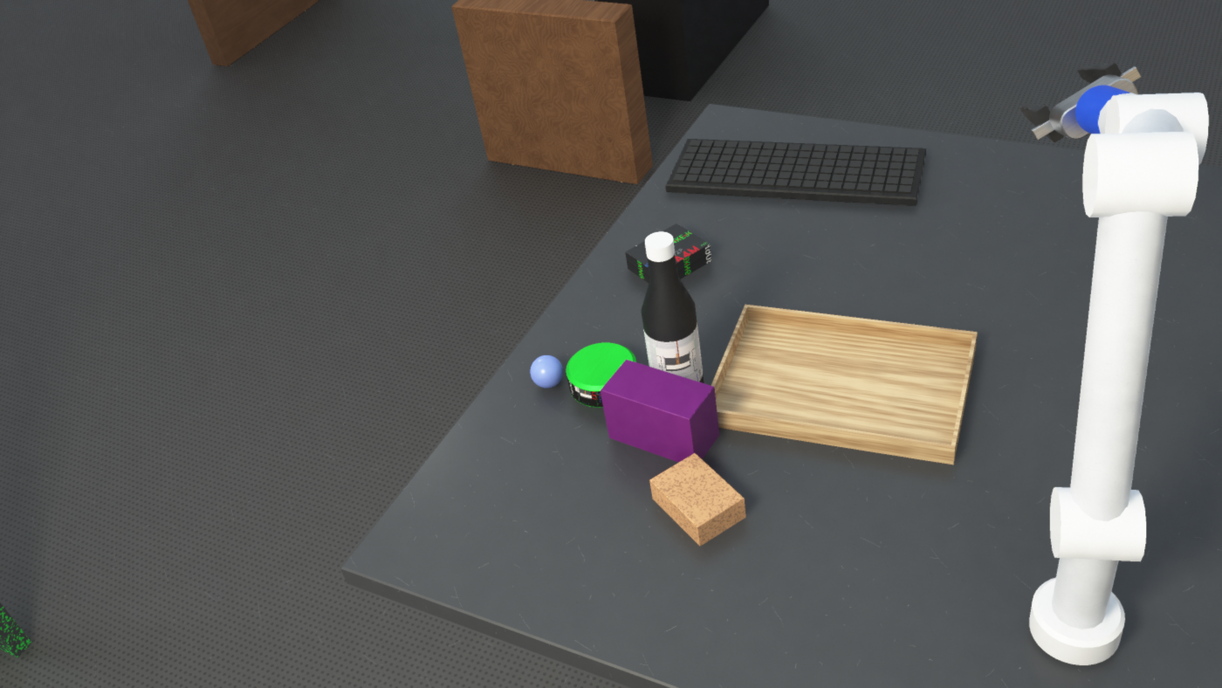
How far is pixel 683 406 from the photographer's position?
4.067ft

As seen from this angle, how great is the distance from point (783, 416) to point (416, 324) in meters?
1.660

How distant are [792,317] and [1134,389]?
1.877 ft

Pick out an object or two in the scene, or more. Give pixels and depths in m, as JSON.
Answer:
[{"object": "box", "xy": [697, 498], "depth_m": 1.198}, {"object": "can", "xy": [594, 370], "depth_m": 1.367}]

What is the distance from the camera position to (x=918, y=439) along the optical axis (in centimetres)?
125.7

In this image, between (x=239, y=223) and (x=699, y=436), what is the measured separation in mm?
2378

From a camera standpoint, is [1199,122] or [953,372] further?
[953,372]

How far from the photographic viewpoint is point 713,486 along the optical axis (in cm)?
120.8

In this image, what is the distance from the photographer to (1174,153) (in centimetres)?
79.5

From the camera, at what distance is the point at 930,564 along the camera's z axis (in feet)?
3.724

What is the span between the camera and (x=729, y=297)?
4.896 ft

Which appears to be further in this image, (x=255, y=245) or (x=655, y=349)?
(x=255, y=245)

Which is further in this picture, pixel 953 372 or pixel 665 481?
pixel 953 372

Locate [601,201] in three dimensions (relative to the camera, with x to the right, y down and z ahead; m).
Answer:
(-0.025, -0.387, 3.125)

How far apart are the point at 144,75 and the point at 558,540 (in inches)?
139.40

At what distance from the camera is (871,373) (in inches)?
52.99

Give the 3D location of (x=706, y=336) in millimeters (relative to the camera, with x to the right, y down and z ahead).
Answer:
(119, -9, 1440)

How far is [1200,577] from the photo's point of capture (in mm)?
1083
